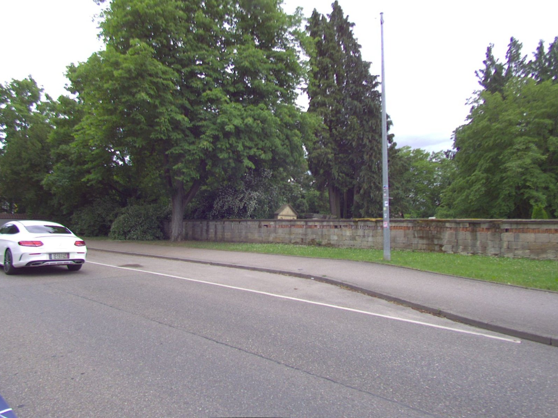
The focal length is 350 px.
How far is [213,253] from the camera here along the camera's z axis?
1557 cm

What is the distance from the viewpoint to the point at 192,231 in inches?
866

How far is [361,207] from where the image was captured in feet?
90.0

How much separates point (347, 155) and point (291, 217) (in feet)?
27.6

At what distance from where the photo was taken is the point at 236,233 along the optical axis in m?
19.6

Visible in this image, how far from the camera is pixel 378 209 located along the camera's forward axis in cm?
2761

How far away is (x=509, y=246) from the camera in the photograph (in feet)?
41.5

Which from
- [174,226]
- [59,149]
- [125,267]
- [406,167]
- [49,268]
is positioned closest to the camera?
[49,268]

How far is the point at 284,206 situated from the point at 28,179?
2318cm

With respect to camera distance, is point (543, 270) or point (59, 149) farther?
point (59, 149)

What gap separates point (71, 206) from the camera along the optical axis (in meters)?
26.2

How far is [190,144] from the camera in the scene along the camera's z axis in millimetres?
17469

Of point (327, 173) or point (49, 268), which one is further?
point (327, 173)

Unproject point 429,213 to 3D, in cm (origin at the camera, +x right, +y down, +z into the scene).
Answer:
(1967, 59, 4756)

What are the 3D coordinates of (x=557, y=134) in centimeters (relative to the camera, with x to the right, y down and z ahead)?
(2198, -574, 2940)

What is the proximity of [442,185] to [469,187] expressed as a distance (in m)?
31.3

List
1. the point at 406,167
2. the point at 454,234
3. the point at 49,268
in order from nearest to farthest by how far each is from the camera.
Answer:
the point at 49,268
the point at 454,234
the point at 406,167

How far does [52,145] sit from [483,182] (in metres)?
34.1

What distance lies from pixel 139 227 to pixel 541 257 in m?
20.8

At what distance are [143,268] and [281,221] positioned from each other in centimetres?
1077

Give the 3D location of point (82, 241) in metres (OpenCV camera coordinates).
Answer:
(-4.88, 0.78, 8.28)

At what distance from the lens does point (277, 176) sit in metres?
24.8
